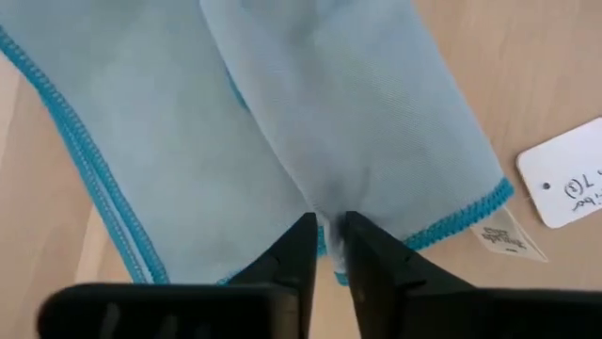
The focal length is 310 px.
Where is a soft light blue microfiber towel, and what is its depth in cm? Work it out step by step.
Location: (249, 112)
Edge pixels: (65, 141), (487, 141)
Size in the image = 487 - 65 = 422 px
Physical size ≈ 18.4 cm
Depth = focal length × physical size / size in the image = 310 × 18.4 / 422 = 13.5 cm
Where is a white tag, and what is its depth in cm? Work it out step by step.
Location: (502, 235)
Edge pixels: (498, 253), (524, 231)
Size in the image = √((524 - 498)² + (253 - 231)²) = 34 px
Physical size ≈ 1.4 cm
Depth = focal length × physical size / size in the image = 310 × 1.4 / 34 = 12.8 cm
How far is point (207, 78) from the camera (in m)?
0.133
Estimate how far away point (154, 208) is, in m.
0.141
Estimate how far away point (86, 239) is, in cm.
14.3
